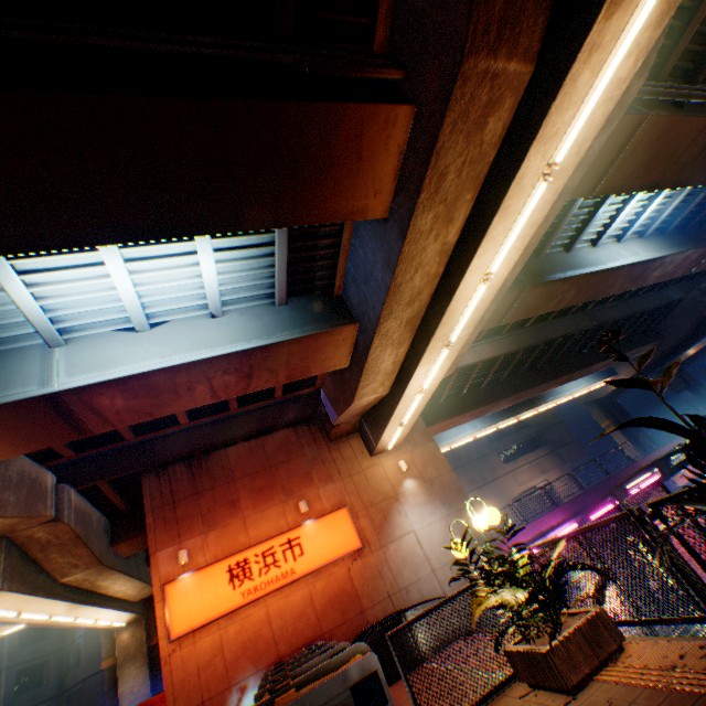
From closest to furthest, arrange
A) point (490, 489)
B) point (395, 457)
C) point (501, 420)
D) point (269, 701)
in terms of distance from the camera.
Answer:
point (269, 701), point (395, 457), point (501, 420), point (490, 489)

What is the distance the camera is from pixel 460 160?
6230mm

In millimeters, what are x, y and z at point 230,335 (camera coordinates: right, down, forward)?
(-3182, -442, 9133)

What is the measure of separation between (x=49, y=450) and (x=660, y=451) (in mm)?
33465

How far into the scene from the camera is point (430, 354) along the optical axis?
10.3 meters

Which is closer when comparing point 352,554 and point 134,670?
point 352,554

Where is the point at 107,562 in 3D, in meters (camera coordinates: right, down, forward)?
(-9.92, 8.45, 14.27)

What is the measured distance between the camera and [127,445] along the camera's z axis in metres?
14.5

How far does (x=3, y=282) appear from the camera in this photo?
6594 mm

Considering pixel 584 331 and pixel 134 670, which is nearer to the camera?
pixel 134 670

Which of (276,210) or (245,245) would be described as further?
(245,245)

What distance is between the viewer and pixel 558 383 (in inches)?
1070

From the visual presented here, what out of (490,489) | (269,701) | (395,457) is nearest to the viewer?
(269,701)

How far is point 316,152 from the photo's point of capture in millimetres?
5918

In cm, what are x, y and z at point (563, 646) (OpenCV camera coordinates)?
(245, 343, 411)

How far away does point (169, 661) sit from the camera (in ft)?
35.1

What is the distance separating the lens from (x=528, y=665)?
436cm

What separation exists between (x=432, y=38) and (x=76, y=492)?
17073mm

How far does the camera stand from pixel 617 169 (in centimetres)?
970

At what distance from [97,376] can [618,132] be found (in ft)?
44.3

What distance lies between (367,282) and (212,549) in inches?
433

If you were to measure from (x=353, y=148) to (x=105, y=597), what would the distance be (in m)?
21.9

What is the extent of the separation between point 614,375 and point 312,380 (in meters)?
34.3
